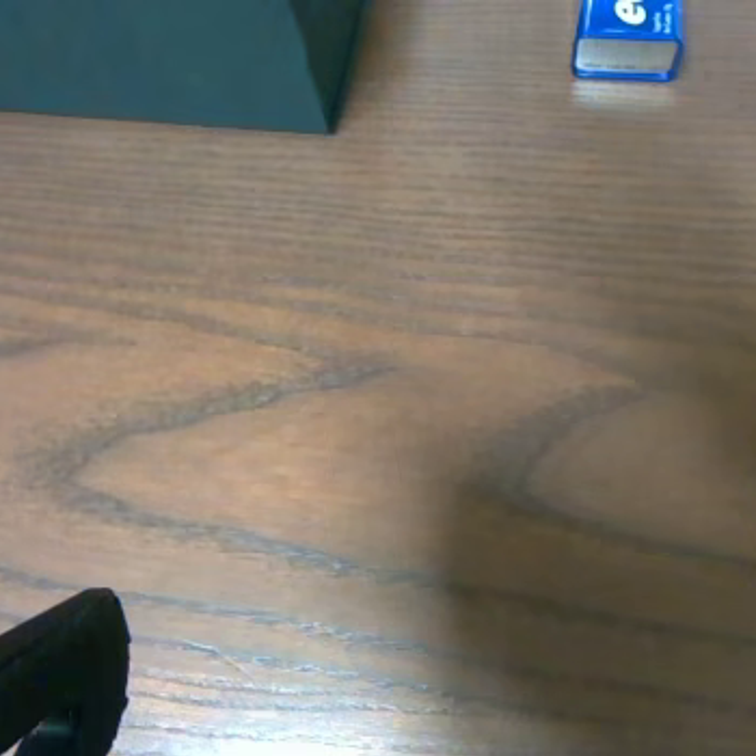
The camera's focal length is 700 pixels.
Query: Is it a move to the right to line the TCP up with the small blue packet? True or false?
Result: true
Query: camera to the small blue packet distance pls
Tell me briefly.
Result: Approximately 251mm.
